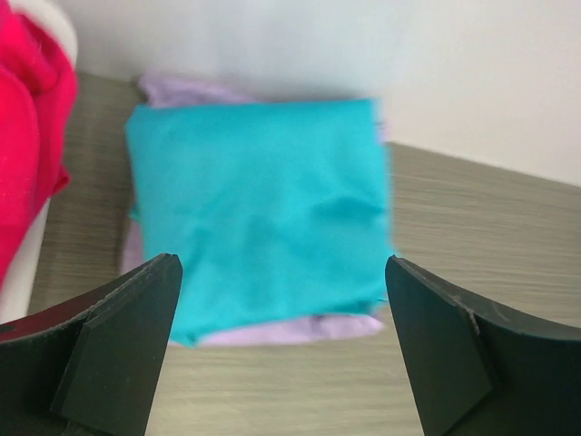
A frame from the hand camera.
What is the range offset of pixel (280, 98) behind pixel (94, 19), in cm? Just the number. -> 9.0
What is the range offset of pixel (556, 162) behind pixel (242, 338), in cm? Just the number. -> 15.9
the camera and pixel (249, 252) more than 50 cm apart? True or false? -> False.
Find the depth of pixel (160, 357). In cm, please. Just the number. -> 12.4
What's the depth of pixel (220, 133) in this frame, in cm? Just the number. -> 28.0
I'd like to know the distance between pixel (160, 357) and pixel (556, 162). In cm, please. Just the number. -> 53.8
